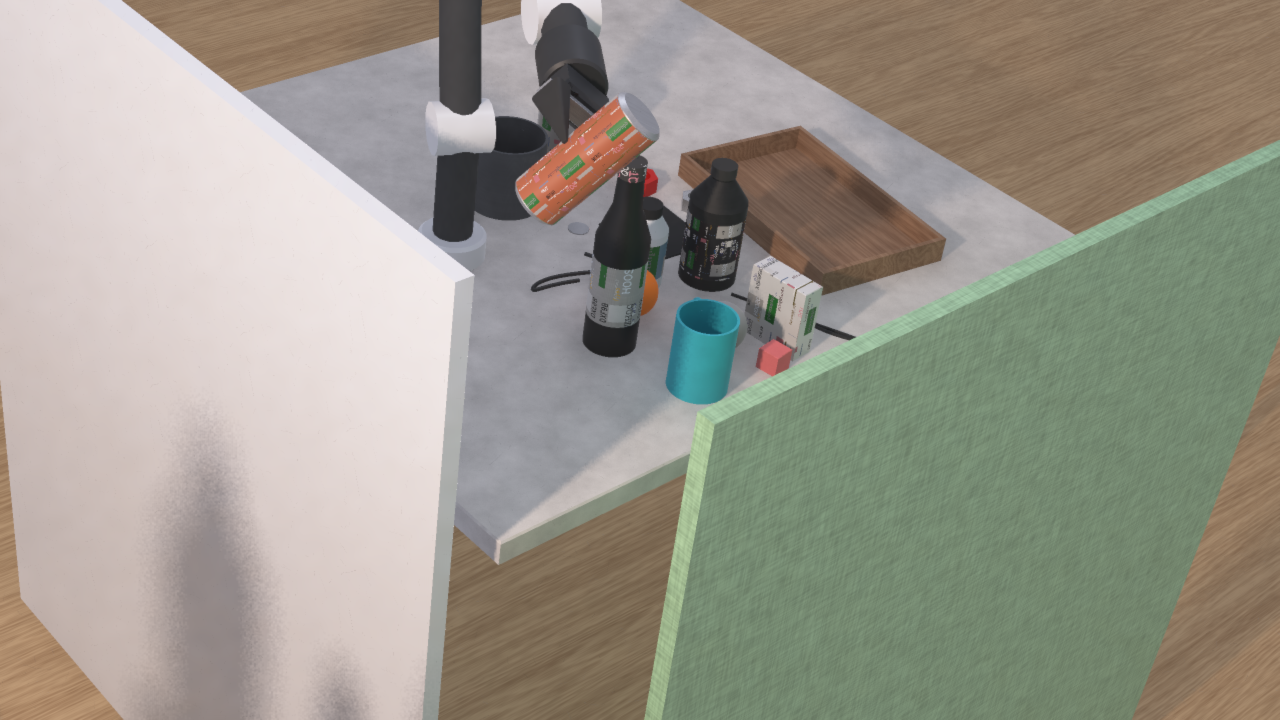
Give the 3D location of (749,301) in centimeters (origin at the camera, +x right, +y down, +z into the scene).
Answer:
(12.2, -6.5, 215.9)

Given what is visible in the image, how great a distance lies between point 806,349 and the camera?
2.157m

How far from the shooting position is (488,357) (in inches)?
82.12

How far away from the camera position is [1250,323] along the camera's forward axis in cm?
219.5

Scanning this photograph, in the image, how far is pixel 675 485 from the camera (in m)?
3.069

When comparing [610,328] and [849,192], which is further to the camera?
[849,192]

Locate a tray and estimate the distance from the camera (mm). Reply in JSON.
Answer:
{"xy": [819, 210], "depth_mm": 2411}

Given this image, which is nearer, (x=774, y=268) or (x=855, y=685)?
(x=855, y=685)

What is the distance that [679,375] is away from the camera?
205.1 cm

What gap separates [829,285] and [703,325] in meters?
0.240

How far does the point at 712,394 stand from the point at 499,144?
1.587 ft

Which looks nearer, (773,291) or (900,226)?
(773,291)

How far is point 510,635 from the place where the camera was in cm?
275.5

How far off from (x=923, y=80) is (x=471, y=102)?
7.809 feet

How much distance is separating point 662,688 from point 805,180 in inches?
37.17

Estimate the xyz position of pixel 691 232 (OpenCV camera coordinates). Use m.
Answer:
(0.059, -0.146, 2.209)

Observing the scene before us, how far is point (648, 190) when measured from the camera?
2389 millimetres

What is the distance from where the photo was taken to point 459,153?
6.983ft
